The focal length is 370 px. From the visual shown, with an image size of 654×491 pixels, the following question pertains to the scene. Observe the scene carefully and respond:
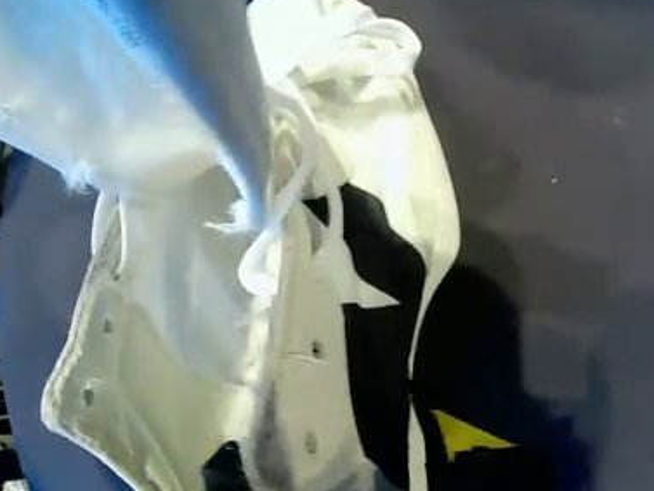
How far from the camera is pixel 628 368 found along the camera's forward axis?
119 mm

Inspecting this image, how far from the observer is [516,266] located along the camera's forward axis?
0.144 m

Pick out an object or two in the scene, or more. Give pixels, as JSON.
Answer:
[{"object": "white lace-up shoe", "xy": [304, 358]}]

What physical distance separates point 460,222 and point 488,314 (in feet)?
0.140

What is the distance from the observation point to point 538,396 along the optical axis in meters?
0.132

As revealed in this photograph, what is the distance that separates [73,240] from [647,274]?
1.192ft

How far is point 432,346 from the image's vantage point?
150 millimetres

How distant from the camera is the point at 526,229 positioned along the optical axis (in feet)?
0.475

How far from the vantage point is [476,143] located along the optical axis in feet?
0.515

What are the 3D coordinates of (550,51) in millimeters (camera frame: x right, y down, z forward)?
(116, -111, 151)

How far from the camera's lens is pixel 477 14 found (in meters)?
0.166

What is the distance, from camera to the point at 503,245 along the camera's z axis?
0.147m

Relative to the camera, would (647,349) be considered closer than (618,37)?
Yes

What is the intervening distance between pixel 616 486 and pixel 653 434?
0.033m

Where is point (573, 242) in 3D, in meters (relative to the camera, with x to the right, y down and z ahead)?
(0.110, -0.004, 0.137)

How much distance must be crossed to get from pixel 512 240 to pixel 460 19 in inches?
5.09
